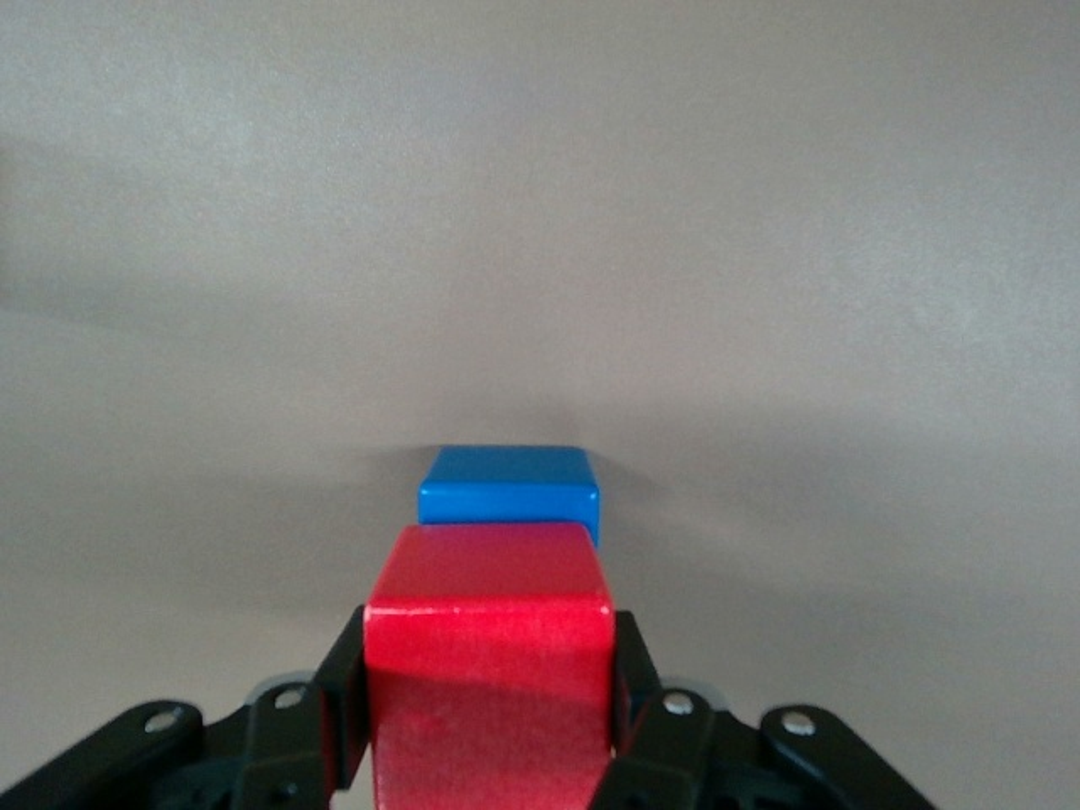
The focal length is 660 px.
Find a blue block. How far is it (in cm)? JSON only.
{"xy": [508, 490], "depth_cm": 17.5}
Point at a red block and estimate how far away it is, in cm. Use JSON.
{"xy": [491, 667], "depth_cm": 13.1}
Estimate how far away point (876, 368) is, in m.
0.219
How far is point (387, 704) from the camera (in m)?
0.131
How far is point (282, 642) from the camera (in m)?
0.230
